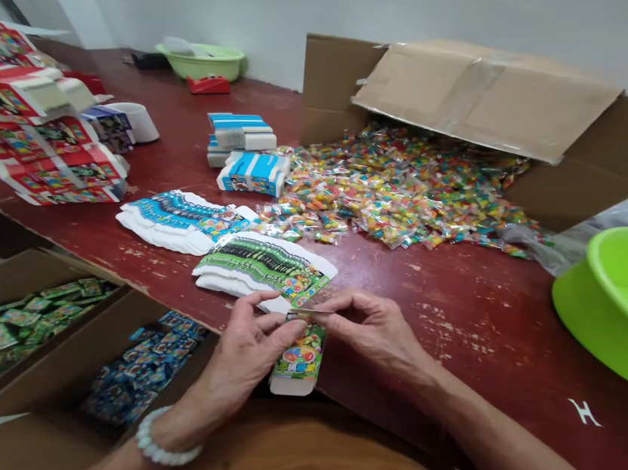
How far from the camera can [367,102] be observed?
46.6 cm

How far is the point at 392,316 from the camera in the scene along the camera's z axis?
0.749 ft

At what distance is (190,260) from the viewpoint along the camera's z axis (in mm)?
400

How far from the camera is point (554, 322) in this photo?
0.38 metres

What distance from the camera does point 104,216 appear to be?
456 mm

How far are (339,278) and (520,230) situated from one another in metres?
0.41

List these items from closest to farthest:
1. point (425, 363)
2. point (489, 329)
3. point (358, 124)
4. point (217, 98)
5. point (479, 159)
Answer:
point (425, 363), point (489, 329), point (479, 159), point (358, 124), point (217, 98)

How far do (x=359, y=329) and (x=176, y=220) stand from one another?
0.38 meters

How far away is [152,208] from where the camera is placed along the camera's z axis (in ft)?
1.43

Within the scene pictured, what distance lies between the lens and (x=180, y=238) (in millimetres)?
407

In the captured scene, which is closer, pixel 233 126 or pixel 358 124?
pixel 233 126

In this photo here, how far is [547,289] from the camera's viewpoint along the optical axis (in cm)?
42.5

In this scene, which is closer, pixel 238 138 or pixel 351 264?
pixel 351 264

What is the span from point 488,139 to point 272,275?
1.574 ft

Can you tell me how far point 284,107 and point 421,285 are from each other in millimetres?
1016

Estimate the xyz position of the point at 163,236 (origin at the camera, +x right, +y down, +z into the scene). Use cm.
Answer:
(-24.9, 0.3, 40.8)

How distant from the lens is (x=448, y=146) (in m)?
0.56

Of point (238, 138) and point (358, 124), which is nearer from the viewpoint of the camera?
point (238, 138)

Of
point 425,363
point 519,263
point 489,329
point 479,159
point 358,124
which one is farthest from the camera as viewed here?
point 358,124

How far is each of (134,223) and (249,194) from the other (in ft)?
0.74

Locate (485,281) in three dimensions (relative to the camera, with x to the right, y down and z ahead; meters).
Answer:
(0.315, 0.113, 0.425)

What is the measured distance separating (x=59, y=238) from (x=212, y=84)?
3.026ft

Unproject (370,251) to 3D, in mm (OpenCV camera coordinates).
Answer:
(108, 41, 445)
